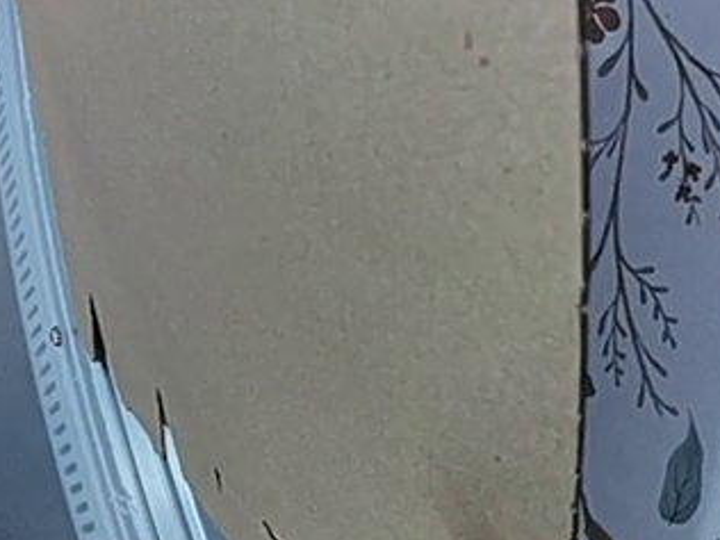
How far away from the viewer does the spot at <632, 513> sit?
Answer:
17.9cm
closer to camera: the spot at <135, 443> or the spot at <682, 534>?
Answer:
the spot at <682, 534>
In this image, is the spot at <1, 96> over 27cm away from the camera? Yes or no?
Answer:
yes
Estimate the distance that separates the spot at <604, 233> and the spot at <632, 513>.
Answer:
7.1cm
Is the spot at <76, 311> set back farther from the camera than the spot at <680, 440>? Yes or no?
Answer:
yes
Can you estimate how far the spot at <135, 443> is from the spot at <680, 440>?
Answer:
24.7cm
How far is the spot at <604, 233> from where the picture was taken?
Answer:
18.3cm
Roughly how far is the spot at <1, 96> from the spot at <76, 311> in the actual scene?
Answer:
17.6cm
